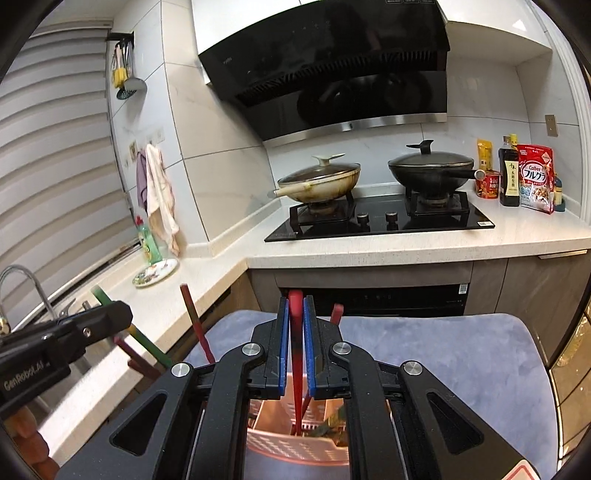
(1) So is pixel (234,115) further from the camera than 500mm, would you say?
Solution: yes
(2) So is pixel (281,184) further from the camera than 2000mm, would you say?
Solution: no
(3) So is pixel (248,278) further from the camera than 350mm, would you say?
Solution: yes
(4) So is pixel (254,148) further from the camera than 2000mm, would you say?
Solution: no
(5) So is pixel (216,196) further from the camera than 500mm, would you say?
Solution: yes
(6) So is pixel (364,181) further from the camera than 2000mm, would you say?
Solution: no
